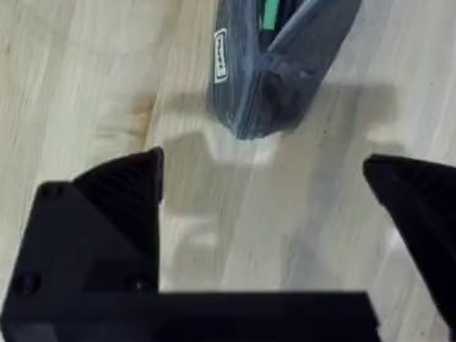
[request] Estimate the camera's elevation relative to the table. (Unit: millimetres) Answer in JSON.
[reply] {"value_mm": 369}
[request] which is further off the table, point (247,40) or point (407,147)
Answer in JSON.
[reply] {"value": "point (247,40)"}
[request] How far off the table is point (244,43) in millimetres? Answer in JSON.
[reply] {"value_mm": 94}
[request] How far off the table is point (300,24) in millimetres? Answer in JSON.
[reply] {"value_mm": 89}
